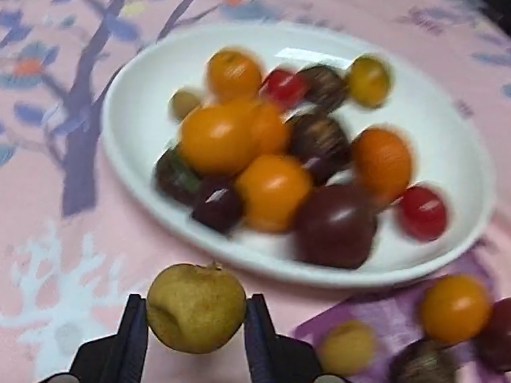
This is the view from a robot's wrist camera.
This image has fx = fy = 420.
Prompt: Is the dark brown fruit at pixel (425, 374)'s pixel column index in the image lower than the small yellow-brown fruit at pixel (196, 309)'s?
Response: no

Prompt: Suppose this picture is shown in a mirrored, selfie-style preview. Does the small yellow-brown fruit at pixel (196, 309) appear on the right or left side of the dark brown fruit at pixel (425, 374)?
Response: right

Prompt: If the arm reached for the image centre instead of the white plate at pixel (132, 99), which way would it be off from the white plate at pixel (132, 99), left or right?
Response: right

